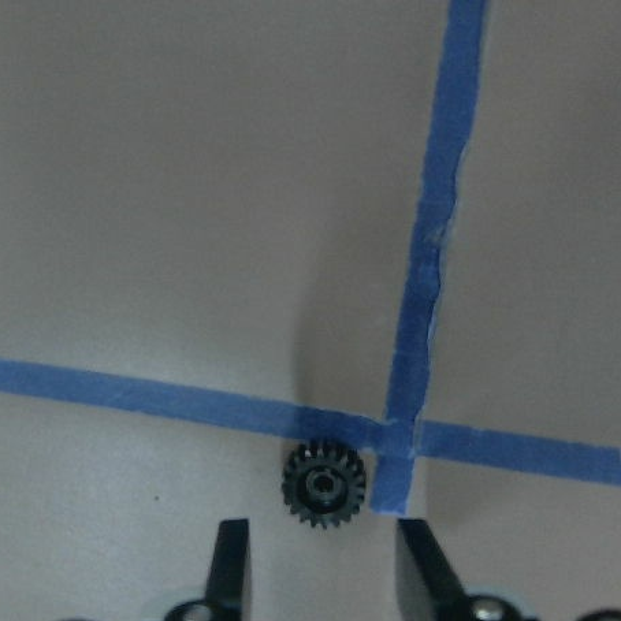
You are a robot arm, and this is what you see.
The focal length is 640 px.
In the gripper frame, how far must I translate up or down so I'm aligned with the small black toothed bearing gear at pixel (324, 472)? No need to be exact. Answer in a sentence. Jog 20 mm up.
